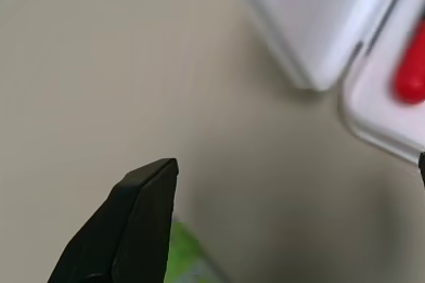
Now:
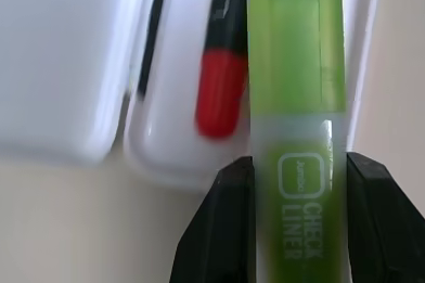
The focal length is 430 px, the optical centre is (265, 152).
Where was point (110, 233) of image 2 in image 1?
[296, 164]
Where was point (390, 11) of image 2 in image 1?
out of view
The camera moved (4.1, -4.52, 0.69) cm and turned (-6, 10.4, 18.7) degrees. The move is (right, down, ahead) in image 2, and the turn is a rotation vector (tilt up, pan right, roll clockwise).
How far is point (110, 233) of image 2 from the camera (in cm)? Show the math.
Same point in image 1: (296, 164)
Lens distortion: small
Without the rotation = (296, 164) rotated by (6, -10.4, -18.7) degrees = (214, 122)
Parallax in y = 122 - 233 = -111 px
Pixels from centre = 122 - 152 = -30 px
Depth = (focal length · move down - pixels from centre · move ahead) / parallax = (430 · (-4.52) - (-30) · 0.69) / (-111) = (-1943.6 - (-20.7)) / (-111) = -1922.9 / (-111) = 17.3 cm
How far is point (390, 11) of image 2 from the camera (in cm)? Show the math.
Same point in image 1: out of view, so can't triangulate
Depth ≈ 17.8 cm
